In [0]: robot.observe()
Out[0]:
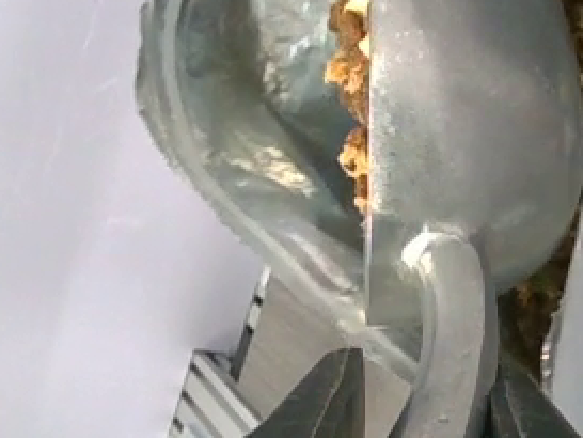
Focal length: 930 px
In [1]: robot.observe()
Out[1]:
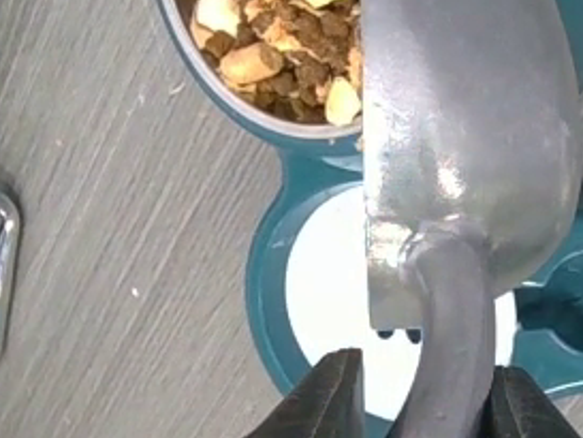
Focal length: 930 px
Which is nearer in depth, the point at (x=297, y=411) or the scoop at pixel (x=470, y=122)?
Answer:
point at (x=297, y=411)
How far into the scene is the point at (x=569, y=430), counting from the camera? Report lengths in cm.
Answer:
10.5
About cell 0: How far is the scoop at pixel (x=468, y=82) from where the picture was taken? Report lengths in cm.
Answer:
15.2
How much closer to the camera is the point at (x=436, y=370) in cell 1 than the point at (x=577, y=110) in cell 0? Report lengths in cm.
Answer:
3.7
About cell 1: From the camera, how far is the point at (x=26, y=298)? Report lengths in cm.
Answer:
46.6
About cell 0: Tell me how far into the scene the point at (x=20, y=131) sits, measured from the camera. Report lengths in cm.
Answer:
76.2
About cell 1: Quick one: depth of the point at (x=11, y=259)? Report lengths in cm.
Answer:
45.6
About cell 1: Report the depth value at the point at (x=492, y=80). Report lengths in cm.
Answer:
14.9
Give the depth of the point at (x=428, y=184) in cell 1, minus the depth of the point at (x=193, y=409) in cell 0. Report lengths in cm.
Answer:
-74.8
